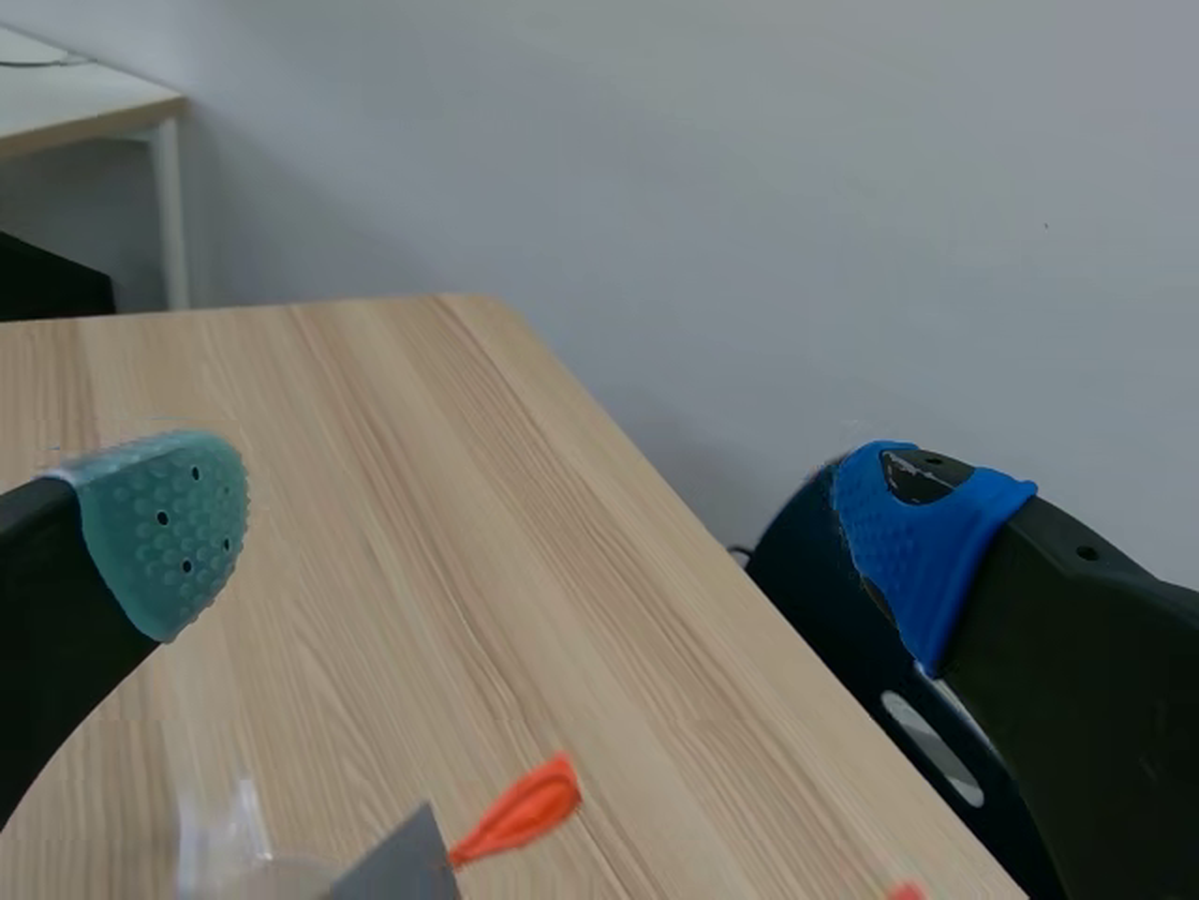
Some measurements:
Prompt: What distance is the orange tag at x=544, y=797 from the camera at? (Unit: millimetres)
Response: 234 millimetres.

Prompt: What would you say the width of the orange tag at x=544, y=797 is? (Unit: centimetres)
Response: 1.7 centimetres.

